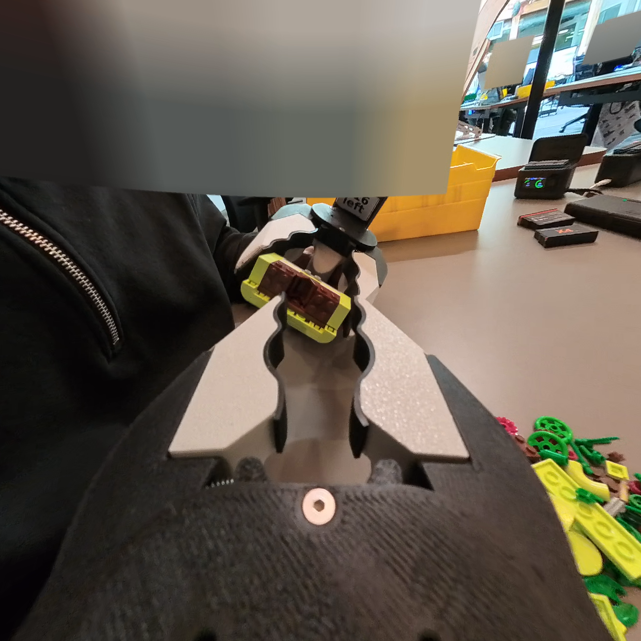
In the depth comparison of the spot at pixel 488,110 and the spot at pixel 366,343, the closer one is the spot at pixel 366,343.
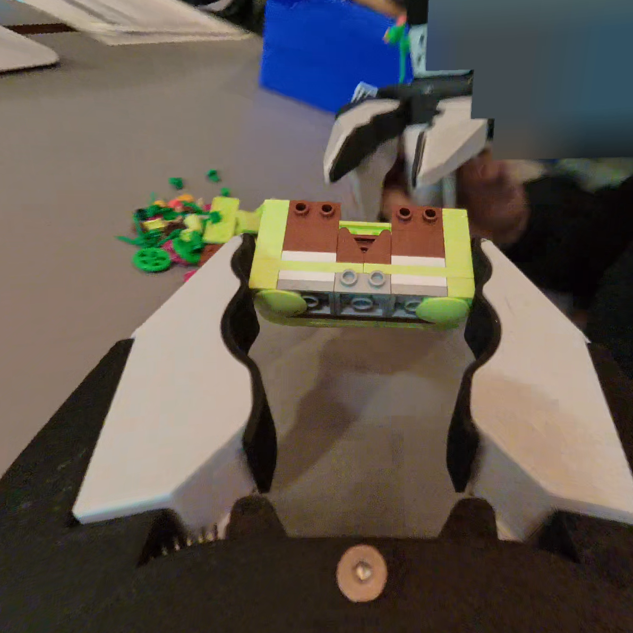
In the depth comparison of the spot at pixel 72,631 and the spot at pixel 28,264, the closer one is the spot at pixel 72,631.
